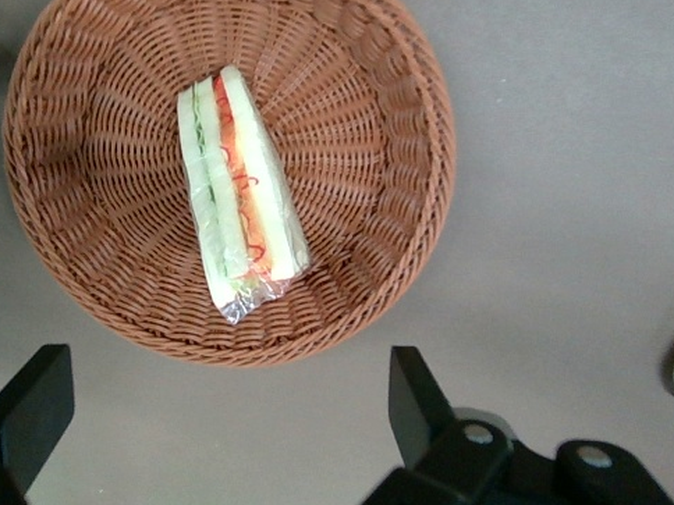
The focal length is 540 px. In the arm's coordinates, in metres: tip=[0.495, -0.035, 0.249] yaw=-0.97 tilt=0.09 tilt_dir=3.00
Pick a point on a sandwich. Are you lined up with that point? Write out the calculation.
Sandwich: pixel (237, 191)
Going straight down, the gripper lands at: (267, 217)
Offset right in the picture ≈ -0.018 m
Offset up in the picture ≈ 0.011 m
Picture right, in the arm's axes = (cos(yaw), sin(yaw)) = (cos(-0.97), sin(-0.97)) = (0.565, -0.825)
Picture up, in the arm's axes = (-sin(yaw), cos(yaw)) = (0.825, 0.565)
Move = offset right × picture right + offset up × picture up = -0.018 × (0.565, -0.825) + 0.011 × (0.825, 0.565) = (-0.001, 0.021) m
Goal = tip + move = (0.495, -0.035) + (-0.001, 0.021) = (0.494, -0.014) m
Length of the move = √((-0.001)² + 0.021²) = 0.021 m
Lined up (within 0.02 m)? 0.021 ≥ 0.02, so no
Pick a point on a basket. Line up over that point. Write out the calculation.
Basket: pixel (383, 91)
Going straight down, the gripper lands at: (267, 217)
Offset right in the picture ≈ 0.073 m
Offset up in the picture ≈ 0.063 m
Picture right, in the arm's axes = (cos(yaw), sin(yaw)) = (cos(-0.97), sin(-0.97)) = (0.565, -0.825)
Picture up, in the arm's axes = (-sin(yaw), cos(yaw)) = (0.825, 0.565)
Move = offset right × picture right + offset up × picture up = 0.073 × (0.565, -0.825) + 0.063 × (0.825, 0.565) = (0.093, -0.025) m
Goal = tip + move = (0.495, -0.035) + (0.093, -0.025) = (0.588, -0.060) m
Length of the move = √(0.093² + (-0.025)²) = 0.096 m
Lined up already (within 0.02 m)? 0.096 ≥ 0.02, so no
